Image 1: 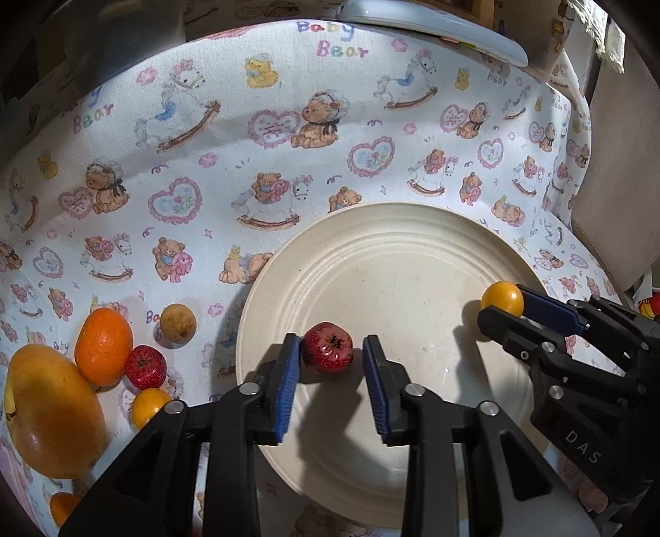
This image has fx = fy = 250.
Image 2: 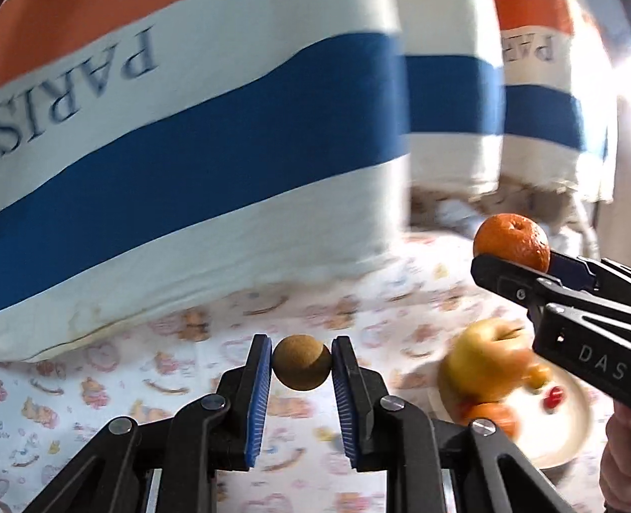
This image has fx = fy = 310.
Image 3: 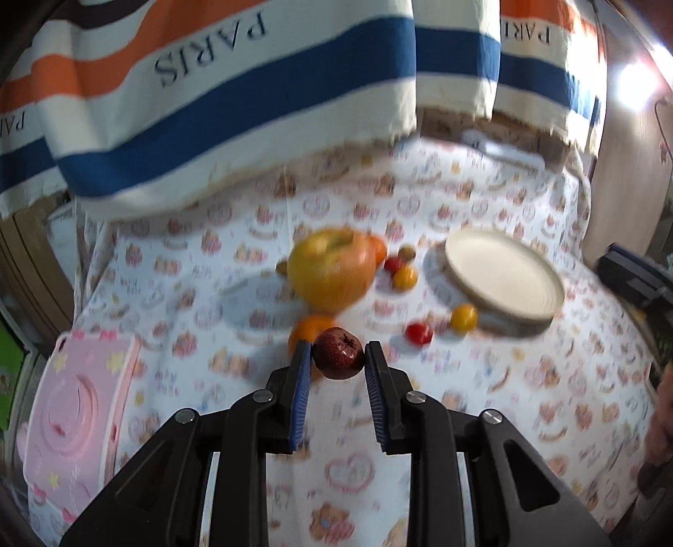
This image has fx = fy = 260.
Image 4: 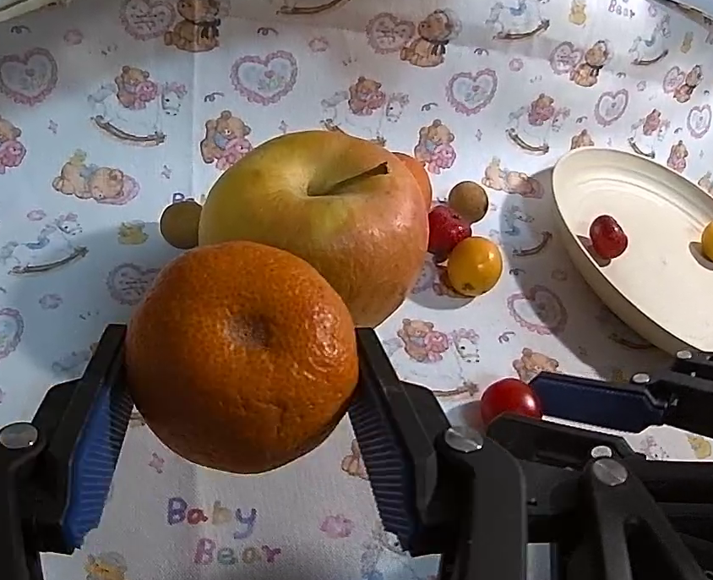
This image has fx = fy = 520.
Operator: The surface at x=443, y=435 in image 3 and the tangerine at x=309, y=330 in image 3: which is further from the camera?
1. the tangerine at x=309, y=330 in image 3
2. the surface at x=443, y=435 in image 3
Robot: 1
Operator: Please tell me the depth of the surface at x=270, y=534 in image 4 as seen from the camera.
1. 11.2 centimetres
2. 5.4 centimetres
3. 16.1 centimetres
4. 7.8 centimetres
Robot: 3
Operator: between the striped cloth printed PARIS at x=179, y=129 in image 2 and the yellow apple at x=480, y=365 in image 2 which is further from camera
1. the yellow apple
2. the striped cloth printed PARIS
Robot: 1
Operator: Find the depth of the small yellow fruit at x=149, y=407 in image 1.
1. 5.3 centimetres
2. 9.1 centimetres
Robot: 2
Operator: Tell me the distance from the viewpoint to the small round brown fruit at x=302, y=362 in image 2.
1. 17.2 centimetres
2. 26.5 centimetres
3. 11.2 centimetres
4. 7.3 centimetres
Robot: 3
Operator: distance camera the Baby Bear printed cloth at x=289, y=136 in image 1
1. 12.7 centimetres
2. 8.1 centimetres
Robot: 1
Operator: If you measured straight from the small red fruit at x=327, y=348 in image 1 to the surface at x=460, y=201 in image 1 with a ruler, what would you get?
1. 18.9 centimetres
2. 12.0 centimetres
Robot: 1
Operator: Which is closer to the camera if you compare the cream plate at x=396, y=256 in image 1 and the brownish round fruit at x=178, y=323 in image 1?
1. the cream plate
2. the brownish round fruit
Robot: 2
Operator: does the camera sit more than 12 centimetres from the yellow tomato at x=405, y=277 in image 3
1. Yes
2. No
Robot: 1
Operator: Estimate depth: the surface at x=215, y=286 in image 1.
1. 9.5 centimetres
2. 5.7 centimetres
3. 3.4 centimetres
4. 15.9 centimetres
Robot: 4
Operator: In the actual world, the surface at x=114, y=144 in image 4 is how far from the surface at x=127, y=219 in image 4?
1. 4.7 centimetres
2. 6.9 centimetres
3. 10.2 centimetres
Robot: 1
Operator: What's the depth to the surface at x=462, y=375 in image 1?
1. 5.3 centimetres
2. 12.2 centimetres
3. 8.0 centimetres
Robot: 2
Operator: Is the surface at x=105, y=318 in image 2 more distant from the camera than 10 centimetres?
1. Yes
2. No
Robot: 1
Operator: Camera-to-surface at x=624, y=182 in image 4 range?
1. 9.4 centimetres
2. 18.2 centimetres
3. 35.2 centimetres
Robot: 3
